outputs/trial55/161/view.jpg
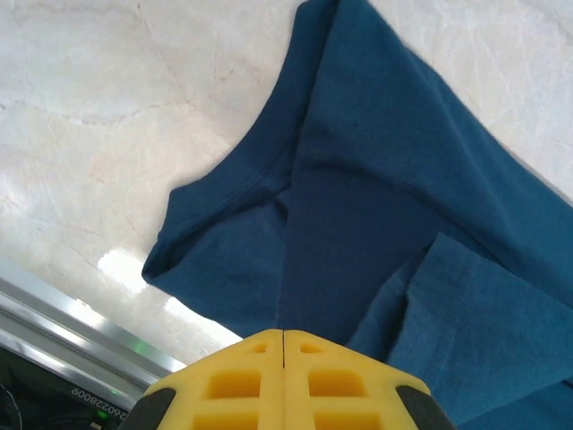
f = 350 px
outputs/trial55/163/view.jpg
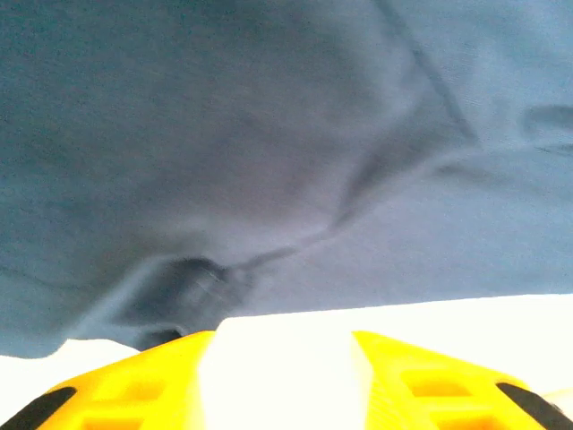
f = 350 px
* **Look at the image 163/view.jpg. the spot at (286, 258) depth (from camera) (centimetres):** 14.4
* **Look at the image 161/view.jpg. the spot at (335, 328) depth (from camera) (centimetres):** 22.5
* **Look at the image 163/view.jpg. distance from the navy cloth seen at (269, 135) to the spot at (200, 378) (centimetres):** 7.5
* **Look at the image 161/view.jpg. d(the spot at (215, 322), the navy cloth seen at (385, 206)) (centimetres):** 14.1
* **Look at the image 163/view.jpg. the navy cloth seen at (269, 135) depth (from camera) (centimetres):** 11.5
